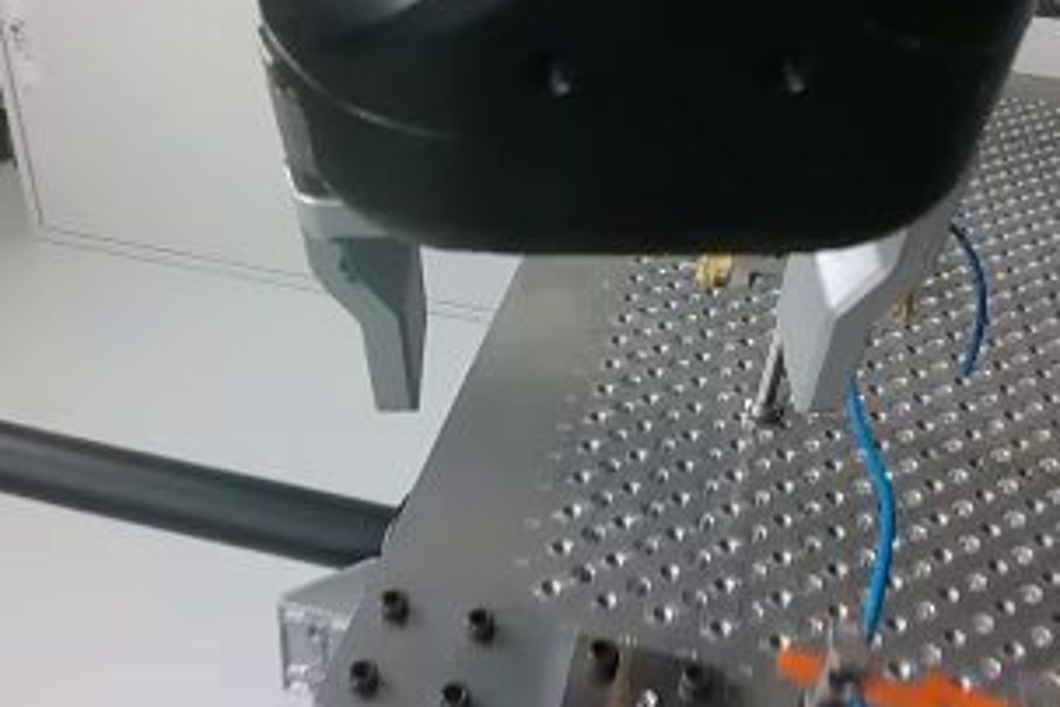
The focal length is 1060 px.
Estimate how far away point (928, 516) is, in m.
0.427
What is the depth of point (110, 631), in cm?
124.0
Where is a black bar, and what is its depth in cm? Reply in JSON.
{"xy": [71, 470], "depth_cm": 45.2}
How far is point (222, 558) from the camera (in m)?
1.346
